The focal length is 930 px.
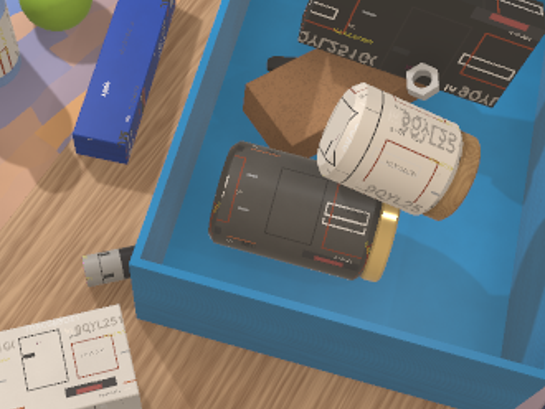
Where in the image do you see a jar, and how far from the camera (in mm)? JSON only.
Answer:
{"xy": [299, 215], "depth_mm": 715}

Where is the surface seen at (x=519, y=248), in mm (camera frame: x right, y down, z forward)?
(209, 37, 799)

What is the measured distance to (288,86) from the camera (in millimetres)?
806

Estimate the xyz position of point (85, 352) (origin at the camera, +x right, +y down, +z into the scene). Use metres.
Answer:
(-0.117, 0.092, 0.577)

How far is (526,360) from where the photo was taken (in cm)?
69.1

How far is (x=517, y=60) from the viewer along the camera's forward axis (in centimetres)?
77.5

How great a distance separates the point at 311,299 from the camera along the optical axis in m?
0.77

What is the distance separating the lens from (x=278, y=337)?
70.5cm

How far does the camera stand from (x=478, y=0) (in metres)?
0.75

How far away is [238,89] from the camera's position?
0.85m

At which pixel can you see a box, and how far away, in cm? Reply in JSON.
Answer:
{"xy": [420, 20], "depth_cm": 75.8}

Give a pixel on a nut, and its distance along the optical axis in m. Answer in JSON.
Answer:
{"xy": [418, 73], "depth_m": 0.786}

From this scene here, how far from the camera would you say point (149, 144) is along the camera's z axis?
82.6 centimetres
